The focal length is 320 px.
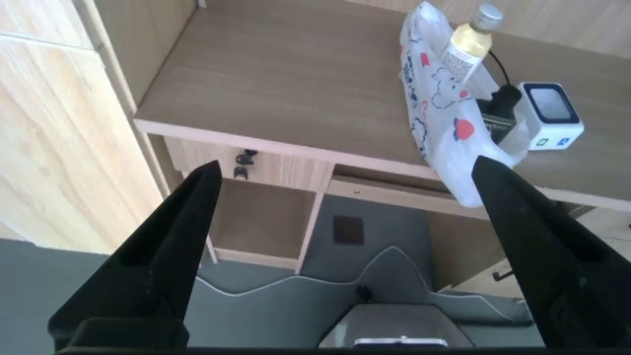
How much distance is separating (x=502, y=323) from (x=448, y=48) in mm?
1031

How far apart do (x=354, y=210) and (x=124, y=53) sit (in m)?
0.978

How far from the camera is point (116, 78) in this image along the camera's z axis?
43.0cm

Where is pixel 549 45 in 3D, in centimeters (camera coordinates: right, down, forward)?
(59.8, -36.1, 80.4)

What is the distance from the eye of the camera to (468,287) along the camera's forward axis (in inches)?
40.59

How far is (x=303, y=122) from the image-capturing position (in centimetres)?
52.5

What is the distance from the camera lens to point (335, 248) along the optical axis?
1.171 metres

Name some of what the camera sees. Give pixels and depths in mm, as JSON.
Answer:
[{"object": "dark bottle", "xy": [498, 104], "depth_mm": 456}, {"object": "bag", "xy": [433, 99], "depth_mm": 452}, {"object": "yellow drink", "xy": [463, 44], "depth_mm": 500}, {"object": "scanner", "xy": [552, 112], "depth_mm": 565}]

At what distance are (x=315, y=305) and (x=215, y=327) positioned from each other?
12.41 inches

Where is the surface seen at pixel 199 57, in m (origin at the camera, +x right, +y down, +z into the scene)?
(-0.207, -0.233, 0.571)

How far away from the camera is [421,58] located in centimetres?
48.0

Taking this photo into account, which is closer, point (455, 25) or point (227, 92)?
point (227, 92)

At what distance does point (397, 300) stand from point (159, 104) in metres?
0.957

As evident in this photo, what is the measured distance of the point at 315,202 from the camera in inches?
27.34

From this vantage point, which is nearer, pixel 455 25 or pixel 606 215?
pixel 606 215

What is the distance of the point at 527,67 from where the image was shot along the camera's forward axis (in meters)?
0.736

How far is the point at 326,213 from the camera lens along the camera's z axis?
49.15 inches
